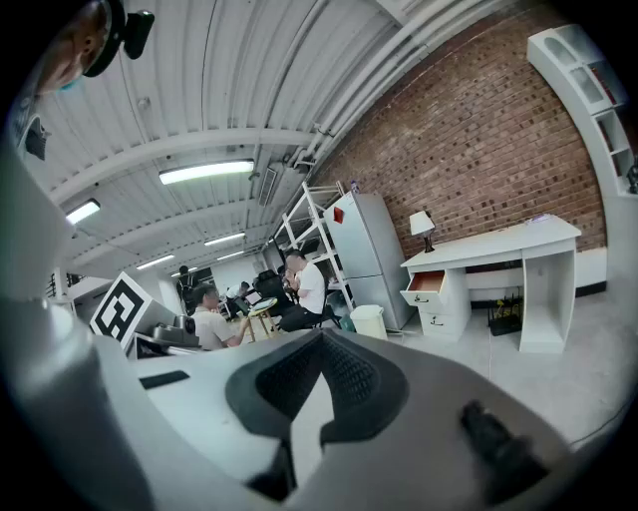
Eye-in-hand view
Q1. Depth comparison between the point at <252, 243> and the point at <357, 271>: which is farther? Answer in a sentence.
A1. Of the point at <252, 243> and the point at <357, 271>, the camera is farther from the point at <252, 243>.

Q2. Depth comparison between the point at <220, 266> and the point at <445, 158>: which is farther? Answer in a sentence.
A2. Of the point at <220, 266> and the point at <445, 158>, the camera is farther from the point at <220, 266>.

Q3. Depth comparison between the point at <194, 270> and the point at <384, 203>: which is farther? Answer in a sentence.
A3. Of the point at <194, 270> and the point at <384, 203>, the camera is farther from the point at <194, 270>.

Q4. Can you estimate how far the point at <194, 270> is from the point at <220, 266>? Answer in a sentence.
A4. The distance separating the point at <220, 266> and the point at <194, 270> is roughly 3ft.

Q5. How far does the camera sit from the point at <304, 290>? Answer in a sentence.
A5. The photo places the point at <304, 290> at a depth of 5ft.

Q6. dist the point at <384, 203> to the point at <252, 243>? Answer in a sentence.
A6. In the real scene, the point at <384, 203> and the point at <252, 243> are separated by 14ft, point to point.

